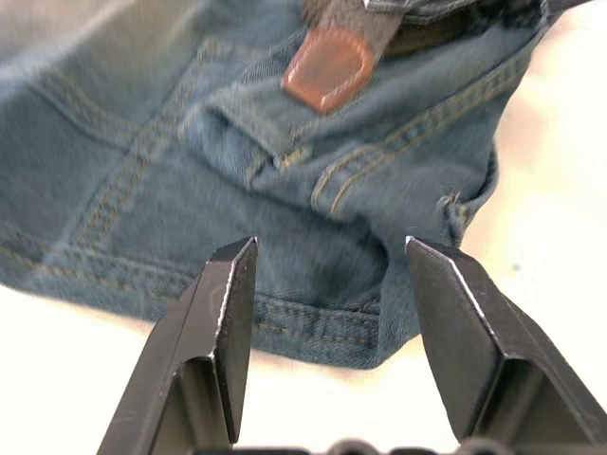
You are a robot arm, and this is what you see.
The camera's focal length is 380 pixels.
**Question:** depth from camera for the spot at pixel (554,379)
**Answer:** 0.056 meters.

**Question:** What is the range offset of the spot at pixel (479,154) behind the spot at pixel (188,251)?
**Answer:** 0.027 meters.

**Question:** camera to the spot at pixel (117,251) distance pls
**Answer:** 0.122 meters.

**Question:** what depth is the spot at pixel (519,31) at
**Answer:** 0.164 meters.

**Question:** which one is more distant the spot at pixel (375,282) or the spot at pixel (399,54)
**Answer:** The spot at pixel (399,54).

**Question:** If you measured straight from the spot at pixel (399,54) to the spot at pixel (117,251) with a ruler, what would you get?
**Answer:** 0.138 meters.

**Question:** What's the as-the-crow-flies distance from the spot at pixel (554,379) to the spot at pixel (188,251)?
**Answer:** 0.105 meters.

